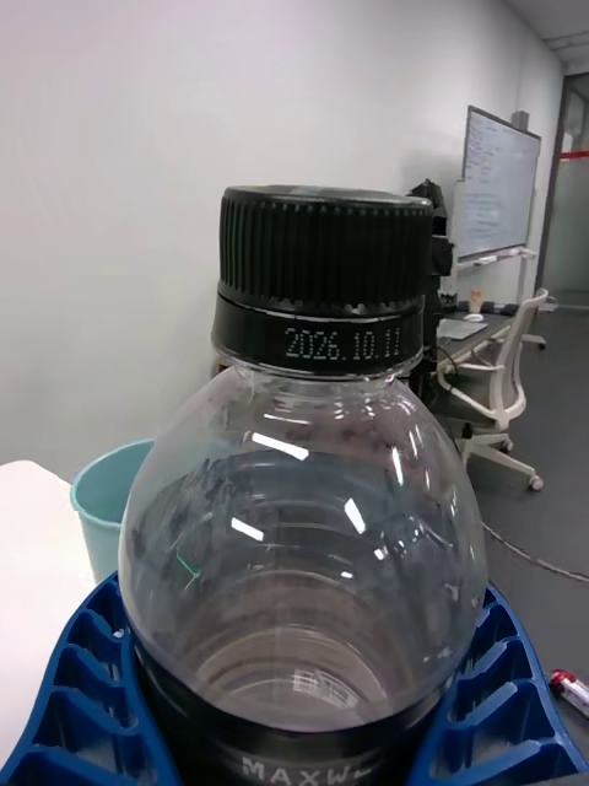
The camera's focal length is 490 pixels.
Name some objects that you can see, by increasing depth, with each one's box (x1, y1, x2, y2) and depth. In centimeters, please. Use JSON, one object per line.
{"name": "light blue cup", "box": [70, 440, 153, 582], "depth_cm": 45.8}
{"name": "desk", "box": [0, 461, 94, 769], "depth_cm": 63.7}
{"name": "white office chair", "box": [438, 290, 547, 490], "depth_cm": 225.9}
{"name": "desk", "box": [438, 312, 514, 370], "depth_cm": 241.5}
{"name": "whiteboard", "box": [454, 107, 541, 258], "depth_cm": 350.2}

